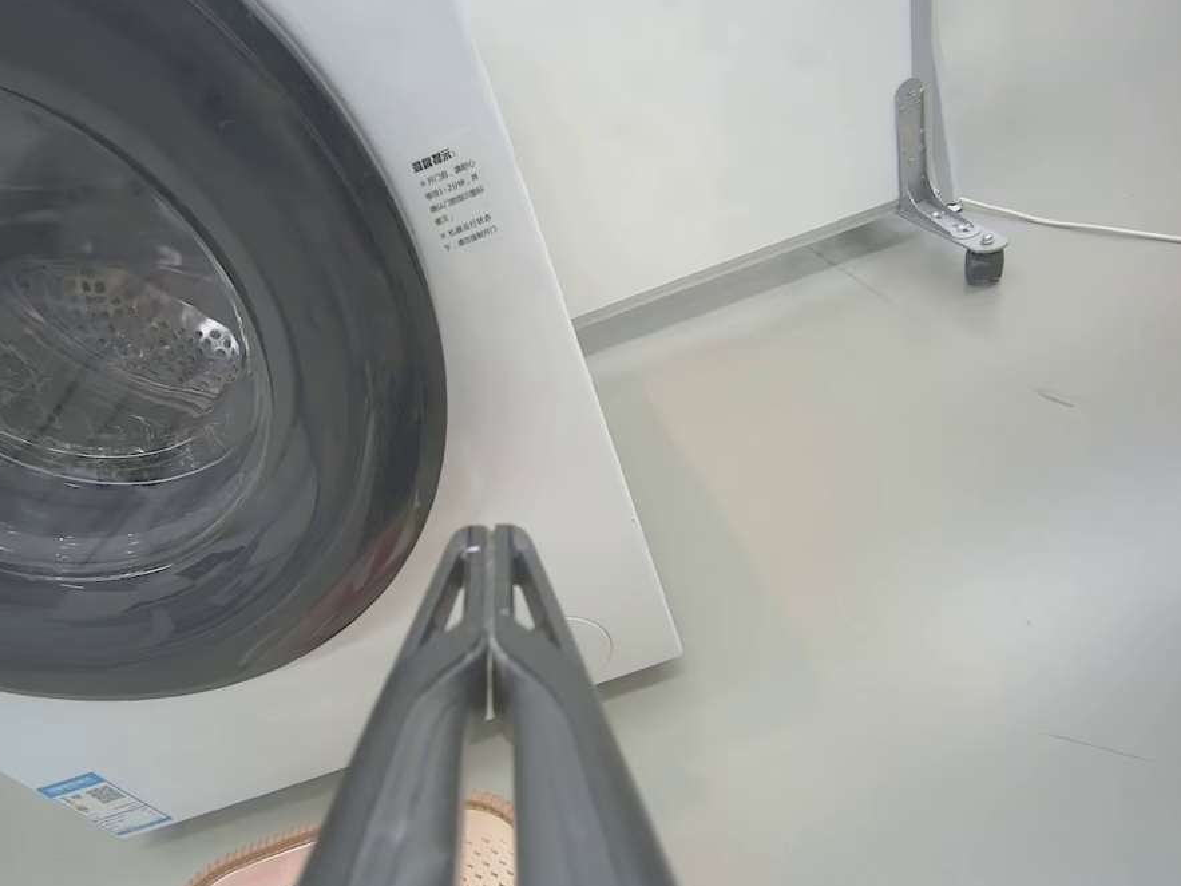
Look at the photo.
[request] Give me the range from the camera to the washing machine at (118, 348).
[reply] Estimated at 421 millimeters.
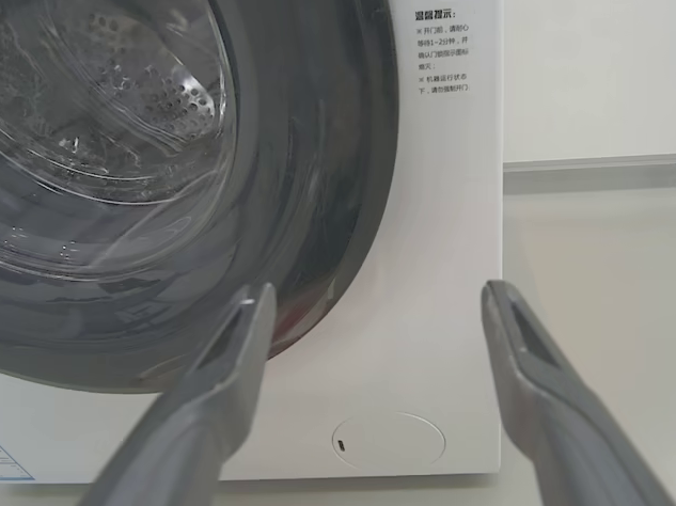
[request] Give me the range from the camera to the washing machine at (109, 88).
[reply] Estimated at 382 millimeters.
